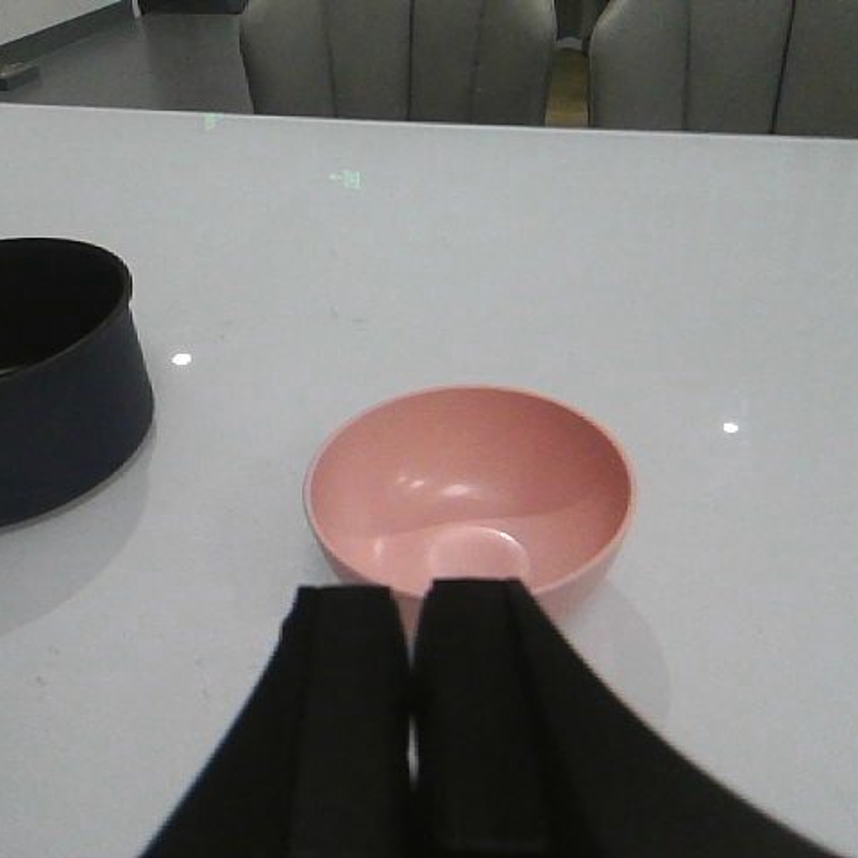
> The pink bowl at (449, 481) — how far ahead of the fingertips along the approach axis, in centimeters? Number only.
27.8
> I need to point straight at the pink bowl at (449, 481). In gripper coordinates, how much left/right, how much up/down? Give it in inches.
right: 0.9 and down: 4.2
